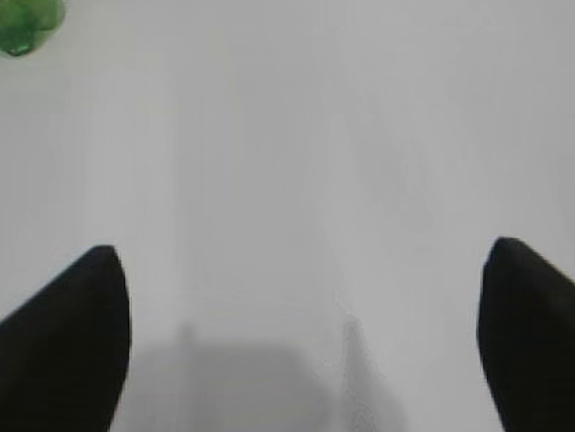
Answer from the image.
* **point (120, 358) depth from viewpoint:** 11.9 cm
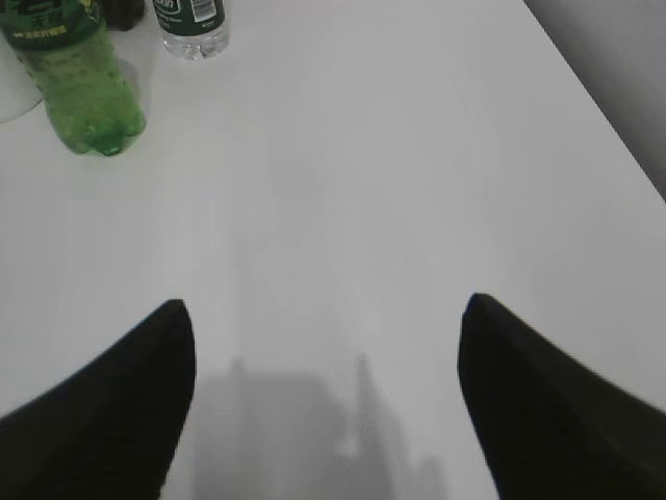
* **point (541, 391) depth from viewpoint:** 8.1 cm
